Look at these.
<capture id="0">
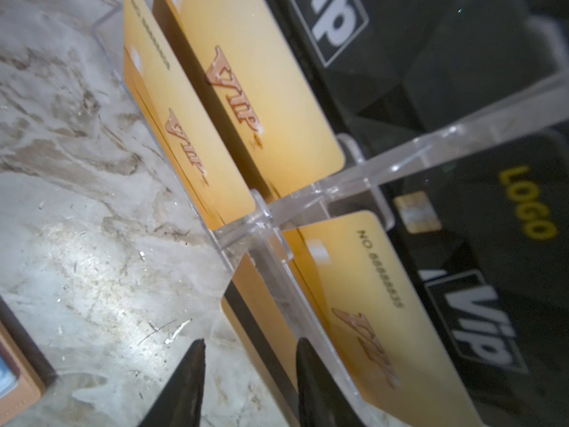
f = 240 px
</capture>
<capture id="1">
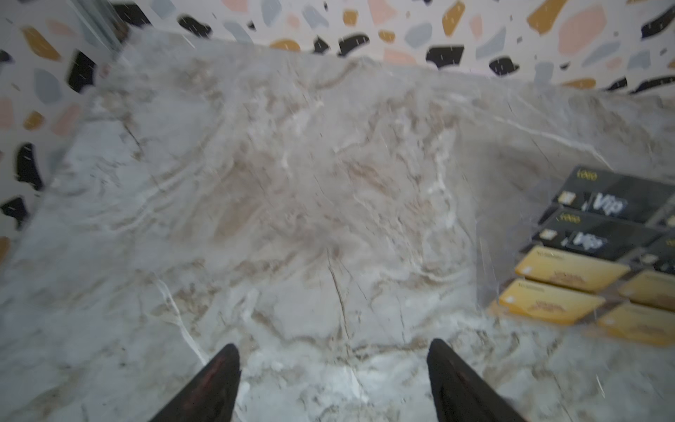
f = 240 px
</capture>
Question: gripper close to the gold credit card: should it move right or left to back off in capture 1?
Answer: left

